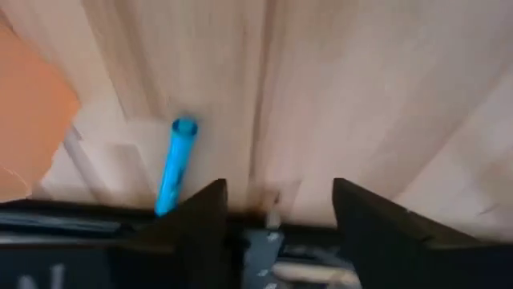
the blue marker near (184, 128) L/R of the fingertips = left
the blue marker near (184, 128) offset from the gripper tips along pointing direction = 3.3in
